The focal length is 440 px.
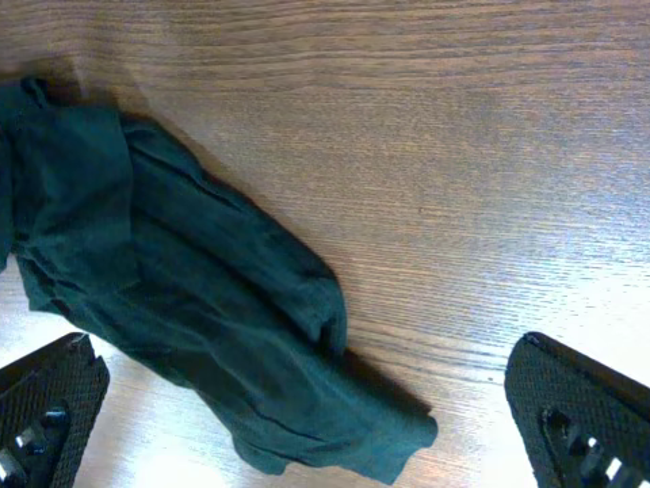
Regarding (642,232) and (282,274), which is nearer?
(642,232)

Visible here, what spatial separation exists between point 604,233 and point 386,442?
0.595ft

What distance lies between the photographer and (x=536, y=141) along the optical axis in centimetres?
21.5

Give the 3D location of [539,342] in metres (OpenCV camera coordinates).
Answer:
(0.042, 0.019, 0.089)

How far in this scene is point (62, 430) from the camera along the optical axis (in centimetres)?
8.2

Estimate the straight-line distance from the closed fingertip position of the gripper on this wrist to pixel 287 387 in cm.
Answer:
20.1

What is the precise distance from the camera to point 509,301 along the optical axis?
247 millimetres

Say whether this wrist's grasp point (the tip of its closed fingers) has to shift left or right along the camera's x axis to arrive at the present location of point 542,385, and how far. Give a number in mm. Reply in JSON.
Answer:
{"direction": "right", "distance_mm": 47}

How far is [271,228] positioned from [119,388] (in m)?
0.220

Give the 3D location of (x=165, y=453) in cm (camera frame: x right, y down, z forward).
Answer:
(-14.2, 18.6, 38.3)

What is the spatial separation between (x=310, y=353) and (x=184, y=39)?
0.198m

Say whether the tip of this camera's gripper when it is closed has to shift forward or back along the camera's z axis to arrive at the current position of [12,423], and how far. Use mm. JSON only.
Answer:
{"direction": "back", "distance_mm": 28}

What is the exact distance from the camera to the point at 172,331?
30.3cm

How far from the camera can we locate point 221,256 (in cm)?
28.1

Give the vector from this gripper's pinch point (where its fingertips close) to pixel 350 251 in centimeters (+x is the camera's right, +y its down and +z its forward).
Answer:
(1.9, -3.0, 16.7)

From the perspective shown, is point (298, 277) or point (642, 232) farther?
point (298, 277)

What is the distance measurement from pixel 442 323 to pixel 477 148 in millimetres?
103

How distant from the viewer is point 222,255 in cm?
28.1

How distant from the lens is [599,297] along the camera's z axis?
0.233 metres

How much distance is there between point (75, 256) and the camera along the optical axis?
281mm

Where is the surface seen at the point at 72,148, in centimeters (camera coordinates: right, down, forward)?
(-15.4, -5.8, 25.9)

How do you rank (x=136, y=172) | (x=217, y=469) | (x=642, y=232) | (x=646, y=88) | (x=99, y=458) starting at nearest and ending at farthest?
(x=646, y=88)
(x=642, y=232)
(x=136, y=172)
(x=217, y=469)
(x=99, y=458)

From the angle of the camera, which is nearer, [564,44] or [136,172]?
[564,44]

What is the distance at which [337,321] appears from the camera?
0.899 feet

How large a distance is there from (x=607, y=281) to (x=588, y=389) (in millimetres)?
186

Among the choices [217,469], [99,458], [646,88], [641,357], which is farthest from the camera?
[99,458]

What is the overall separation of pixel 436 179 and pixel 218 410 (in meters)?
0.212
